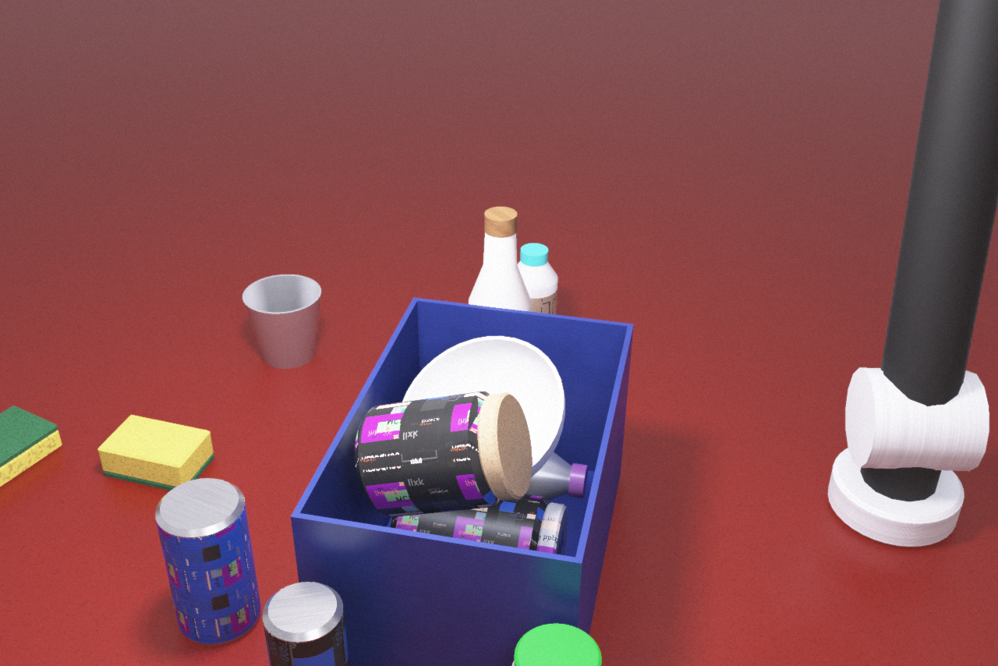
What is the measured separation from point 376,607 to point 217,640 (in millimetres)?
167

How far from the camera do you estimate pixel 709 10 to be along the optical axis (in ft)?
7.731

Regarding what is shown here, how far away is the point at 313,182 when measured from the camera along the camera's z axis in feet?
5.241

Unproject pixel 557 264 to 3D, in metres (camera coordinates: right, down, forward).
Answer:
(0.074, -0.087, 1.392)

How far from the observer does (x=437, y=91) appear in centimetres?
192.1

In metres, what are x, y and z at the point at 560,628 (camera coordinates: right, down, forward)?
(0.041, 0.194, 0.712)

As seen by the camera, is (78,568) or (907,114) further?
(907,114)

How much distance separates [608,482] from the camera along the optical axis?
0.877 metres

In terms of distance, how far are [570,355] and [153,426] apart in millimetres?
407

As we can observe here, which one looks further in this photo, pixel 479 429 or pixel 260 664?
pixel 260 664

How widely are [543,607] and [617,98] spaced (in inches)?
51.96

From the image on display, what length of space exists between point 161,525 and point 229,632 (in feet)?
0.370

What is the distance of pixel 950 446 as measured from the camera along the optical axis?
3.002 ft

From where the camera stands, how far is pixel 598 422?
3.316 feet

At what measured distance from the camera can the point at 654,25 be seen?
226.2cm

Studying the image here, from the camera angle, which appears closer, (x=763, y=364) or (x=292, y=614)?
(x=292, y=614)

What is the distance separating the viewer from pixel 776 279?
1.365 meters
